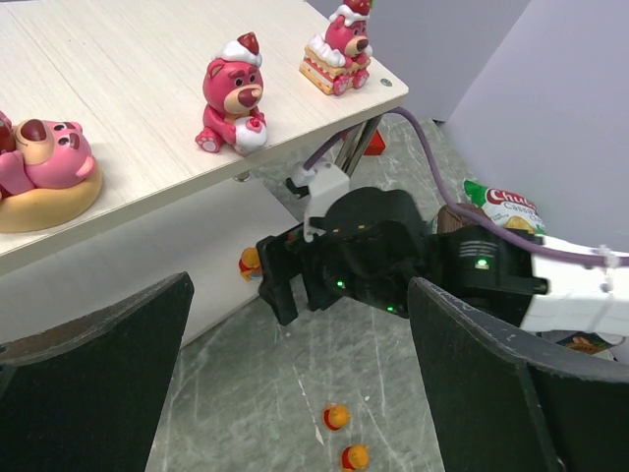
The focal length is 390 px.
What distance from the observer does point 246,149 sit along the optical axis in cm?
23.9

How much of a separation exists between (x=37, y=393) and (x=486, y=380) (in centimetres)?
8.7

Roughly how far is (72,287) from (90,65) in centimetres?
29.0

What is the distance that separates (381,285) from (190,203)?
1.140ft

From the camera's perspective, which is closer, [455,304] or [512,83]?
[455,304]

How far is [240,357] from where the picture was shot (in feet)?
1.714

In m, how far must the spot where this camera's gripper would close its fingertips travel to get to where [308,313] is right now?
0.451

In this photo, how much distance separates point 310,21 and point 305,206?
364 millimetres

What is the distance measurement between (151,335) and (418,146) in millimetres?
904

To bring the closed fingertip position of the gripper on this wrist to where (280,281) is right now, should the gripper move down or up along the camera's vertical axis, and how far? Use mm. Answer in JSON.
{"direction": "down", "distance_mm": 27}

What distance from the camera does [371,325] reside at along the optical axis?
60.9cm

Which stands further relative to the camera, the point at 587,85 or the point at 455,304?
the point at 587,85

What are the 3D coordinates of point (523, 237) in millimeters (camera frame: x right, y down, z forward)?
(163, -1, 297)

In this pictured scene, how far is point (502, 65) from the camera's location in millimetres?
868

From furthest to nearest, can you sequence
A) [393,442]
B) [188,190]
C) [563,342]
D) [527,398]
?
[563,342]
[393,442]
[188,190]
[527,398]

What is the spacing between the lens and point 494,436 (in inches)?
3.07

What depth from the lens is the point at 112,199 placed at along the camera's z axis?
0.204 metres

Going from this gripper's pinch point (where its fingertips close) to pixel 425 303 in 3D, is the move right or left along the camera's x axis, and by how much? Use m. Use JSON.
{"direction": "right", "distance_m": 0.042}

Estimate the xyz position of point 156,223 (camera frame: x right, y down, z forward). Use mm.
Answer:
(-215, -20, 527)

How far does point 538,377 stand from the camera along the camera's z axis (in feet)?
0.208

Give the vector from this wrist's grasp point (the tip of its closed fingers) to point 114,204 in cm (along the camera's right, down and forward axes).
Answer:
(-10.0, -3.6, 5.4)

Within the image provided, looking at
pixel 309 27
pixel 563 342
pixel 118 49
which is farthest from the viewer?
pixel 563 342

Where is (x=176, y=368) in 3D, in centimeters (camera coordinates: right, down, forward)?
(-17.6, 16.7, 49.1)

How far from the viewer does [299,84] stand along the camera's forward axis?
1.034ft

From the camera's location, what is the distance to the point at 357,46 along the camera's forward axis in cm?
29.6

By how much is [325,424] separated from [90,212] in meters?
0.420

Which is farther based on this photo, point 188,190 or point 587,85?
point 587,85
